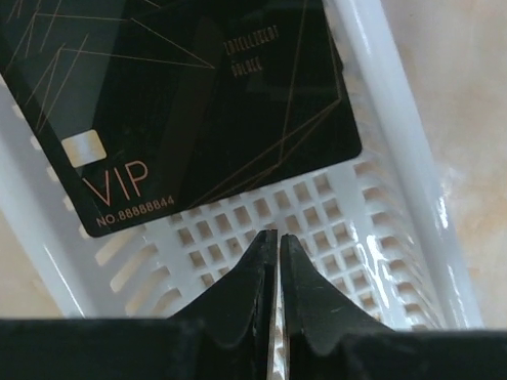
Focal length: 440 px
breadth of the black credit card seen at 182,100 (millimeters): 55
